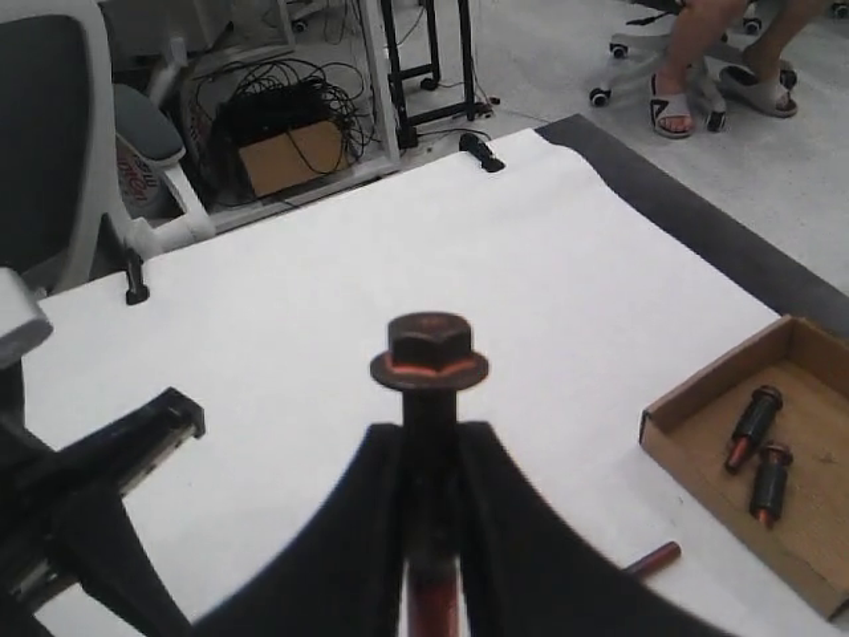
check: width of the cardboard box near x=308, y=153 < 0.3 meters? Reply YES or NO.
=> YES
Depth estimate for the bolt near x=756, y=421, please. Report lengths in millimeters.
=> Roughly 457 millimeters.
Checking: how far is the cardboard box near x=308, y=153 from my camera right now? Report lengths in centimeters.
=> Its depth is about 195.9 centimeters.
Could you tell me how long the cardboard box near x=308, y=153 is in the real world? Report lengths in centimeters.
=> Approximately 29.8 centimeters.
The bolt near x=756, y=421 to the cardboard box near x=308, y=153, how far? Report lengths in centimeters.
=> They're about 168.6 centimeters apart.
